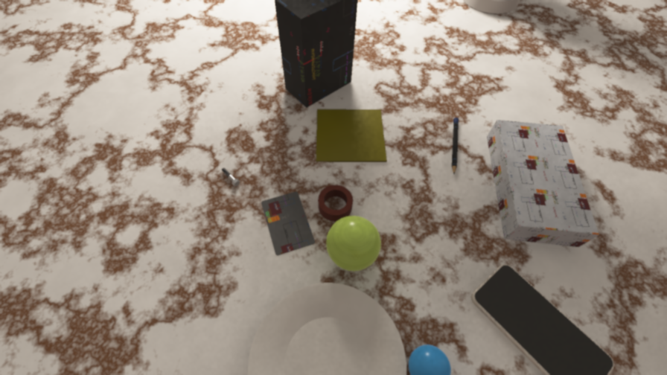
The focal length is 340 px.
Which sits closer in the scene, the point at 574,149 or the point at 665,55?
the point at 574,149

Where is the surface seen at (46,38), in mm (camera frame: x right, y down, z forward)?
(-566, -294, 670)

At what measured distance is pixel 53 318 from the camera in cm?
39.4

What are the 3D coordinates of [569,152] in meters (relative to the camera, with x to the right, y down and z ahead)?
(0.339, -0.050, 0.489)

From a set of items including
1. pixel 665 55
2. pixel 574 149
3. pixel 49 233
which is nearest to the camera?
pixel 49 233

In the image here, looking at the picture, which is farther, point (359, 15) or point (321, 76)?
point (359, 15)

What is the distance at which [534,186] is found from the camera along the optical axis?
0.46 m

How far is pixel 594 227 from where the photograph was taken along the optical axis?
16.77 inches

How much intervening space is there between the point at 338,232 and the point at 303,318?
0.351 feet

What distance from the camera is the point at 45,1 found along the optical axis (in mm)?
737

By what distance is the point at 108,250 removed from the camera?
44.0cm

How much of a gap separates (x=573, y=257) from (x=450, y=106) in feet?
0.97

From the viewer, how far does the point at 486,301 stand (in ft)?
1.33

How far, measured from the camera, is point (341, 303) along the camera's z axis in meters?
0.40

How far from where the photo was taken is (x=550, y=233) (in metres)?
0.43

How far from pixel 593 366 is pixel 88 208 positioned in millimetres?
654

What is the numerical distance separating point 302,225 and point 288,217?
0.077 feet
